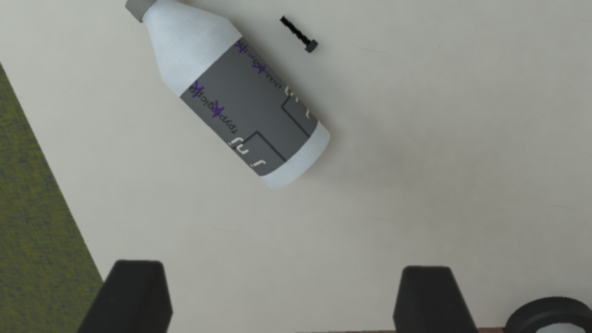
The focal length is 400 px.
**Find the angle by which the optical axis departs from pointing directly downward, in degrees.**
28°

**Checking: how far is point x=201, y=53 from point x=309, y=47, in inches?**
3.5 inches

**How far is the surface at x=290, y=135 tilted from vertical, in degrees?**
55°

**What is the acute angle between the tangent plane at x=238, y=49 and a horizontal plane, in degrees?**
65°

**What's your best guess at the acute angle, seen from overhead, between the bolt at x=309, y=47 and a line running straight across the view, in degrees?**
42°

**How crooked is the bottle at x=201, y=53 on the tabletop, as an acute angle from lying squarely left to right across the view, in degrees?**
48°

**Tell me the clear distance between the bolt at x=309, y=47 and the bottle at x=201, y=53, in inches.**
1.2 inches

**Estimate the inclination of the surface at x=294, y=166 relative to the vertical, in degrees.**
79°

